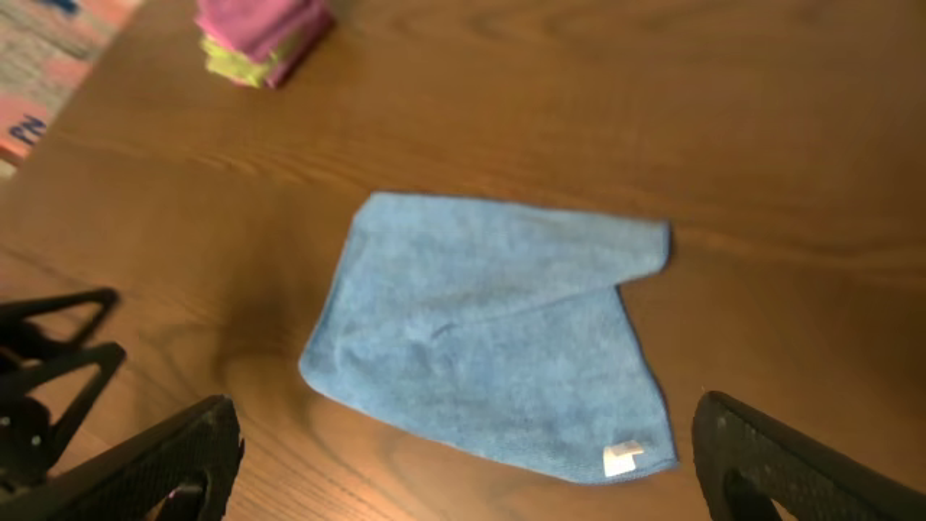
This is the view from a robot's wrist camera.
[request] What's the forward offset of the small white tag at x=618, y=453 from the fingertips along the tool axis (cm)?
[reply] 17.2 centimeters.
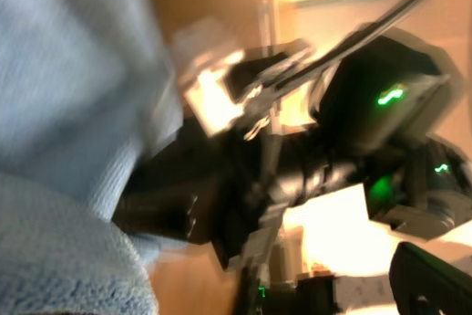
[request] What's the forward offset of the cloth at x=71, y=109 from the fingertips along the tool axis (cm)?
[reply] 8.8 centimeters.
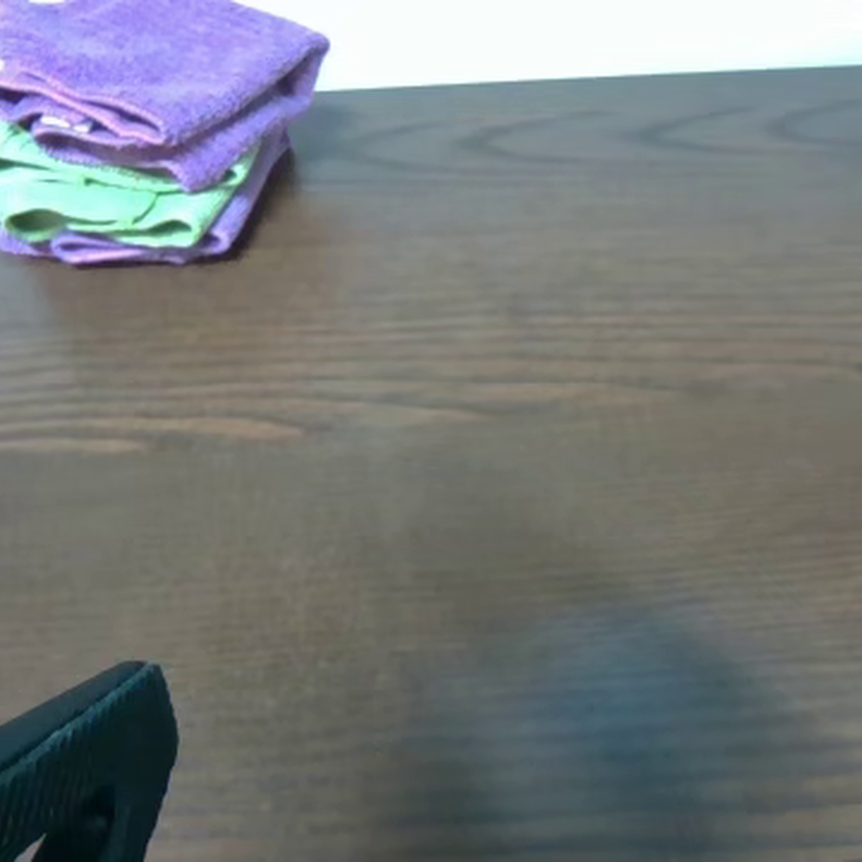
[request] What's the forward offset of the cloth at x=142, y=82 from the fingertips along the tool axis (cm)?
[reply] 33.5 centimeters.
